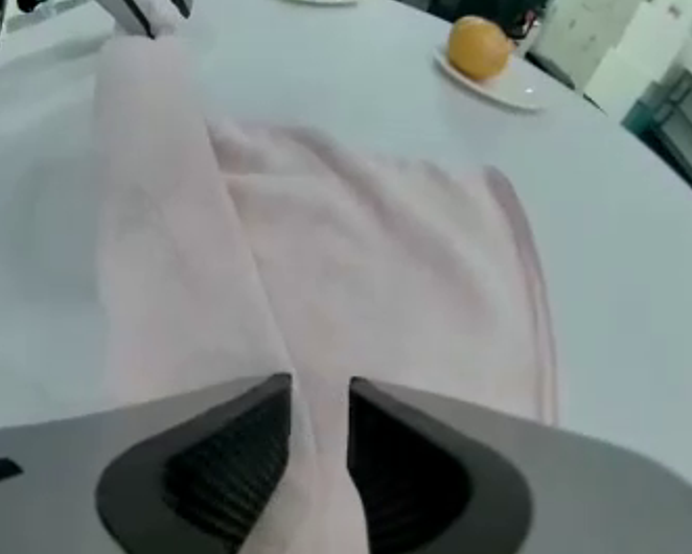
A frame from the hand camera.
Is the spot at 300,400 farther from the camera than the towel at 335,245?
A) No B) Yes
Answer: A)
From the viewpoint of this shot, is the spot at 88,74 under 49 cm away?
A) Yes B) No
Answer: A)
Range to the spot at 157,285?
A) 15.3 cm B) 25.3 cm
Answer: A)
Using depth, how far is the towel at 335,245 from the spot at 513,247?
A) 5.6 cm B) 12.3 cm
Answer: B)
